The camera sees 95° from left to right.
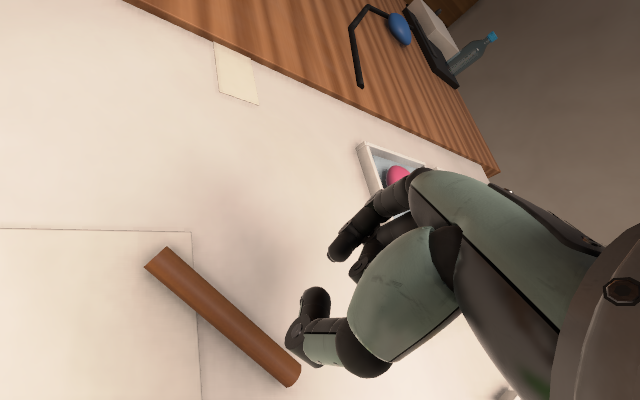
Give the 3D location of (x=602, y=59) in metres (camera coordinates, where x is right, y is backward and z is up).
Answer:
(1.457, -1.507, 0.725)

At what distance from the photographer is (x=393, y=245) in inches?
3.23

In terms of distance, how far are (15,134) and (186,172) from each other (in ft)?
0.356

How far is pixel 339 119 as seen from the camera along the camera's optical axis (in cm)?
48.3

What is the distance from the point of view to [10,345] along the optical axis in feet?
0.494

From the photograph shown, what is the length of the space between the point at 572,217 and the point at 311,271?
1.817 meters

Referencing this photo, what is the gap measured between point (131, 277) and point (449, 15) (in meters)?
2.529

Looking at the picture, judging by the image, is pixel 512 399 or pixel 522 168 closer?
pixel 512 399

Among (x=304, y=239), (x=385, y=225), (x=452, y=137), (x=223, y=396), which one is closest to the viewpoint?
(x=385, y=225)

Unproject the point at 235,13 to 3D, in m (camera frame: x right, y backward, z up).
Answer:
(-0.117, -0.404, 0.258)

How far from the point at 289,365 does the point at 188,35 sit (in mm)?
363

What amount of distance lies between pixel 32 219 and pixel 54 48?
0.487ft

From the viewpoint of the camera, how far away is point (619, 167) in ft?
4.673

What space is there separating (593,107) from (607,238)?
67.4cm

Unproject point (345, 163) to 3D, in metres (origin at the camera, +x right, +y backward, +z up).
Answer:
(0.038, -0.437, 0.055)

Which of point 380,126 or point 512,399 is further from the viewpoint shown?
point 380,126

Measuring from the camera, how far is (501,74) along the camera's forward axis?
6.091ft

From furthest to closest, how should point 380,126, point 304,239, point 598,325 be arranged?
point 380,126
point 304,239
point 598,325

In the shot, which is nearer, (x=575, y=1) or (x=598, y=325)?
(x=598, y=325)

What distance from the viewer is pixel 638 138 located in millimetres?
1386

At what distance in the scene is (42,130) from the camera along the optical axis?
20.5cm

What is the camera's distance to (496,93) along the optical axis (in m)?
1.868

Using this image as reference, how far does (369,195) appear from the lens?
44.1cm
